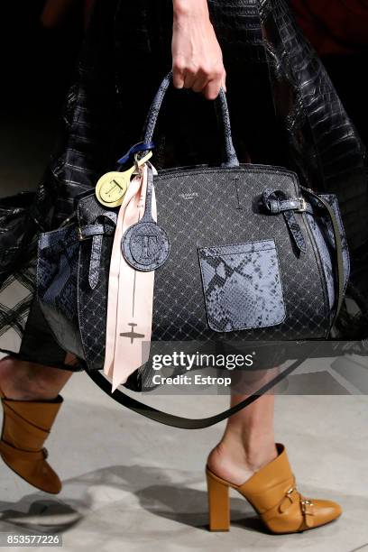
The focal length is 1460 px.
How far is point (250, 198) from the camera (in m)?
2.128
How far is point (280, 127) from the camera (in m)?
2.359
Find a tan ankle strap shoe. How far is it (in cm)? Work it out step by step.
Position in the image: (271, 499)
Endpoints: (209, 492), (339, 508)
Size in pixels = √((339 - 209)² + (508 - 492)²) = 131 px
Actual size ≈ 22.4 cm
Depth = focal length · actual size / size in pixels = 1460 · 22.4 / 131 = 249.6 cm
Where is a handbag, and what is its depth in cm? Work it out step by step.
Position in the image: (202, 262)
Endpoints: (40, 291), (343, 234)
Size in pixels = √((343 - 40)² + (291 - 234)²) = 308 px
Actual size ≈ 44.4 cm
Depth = focal length · actual size / size in pixels = 1460 · 44.4 / 308 = 210.5 cm
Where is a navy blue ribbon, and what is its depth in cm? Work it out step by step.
Position in the image: (135, 151)
Endpoints: (117, 161), (152, 142)
Size in pixels = √((152 - 117)² + (161 - 142)²) = 40 px
Actual size ≈ 5.9 cm
Depth = focal length · actual size / size in pixels = 1460 · 5.9 / 40 = 215.3 cm
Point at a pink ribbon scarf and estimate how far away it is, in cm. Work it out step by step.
Position in the image: (129, 294)
Endpoints: (124, 382), (145, 164)
Size in pixels = √((145 - 124)² + (382 - 164)²) = 219 px
Actual size ≈ 31.2 cm
Depth = focal length · actual size / size in pixels = 1460 · 31.2 / 219 = 208.0 cm
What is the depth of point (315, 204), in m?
2.211
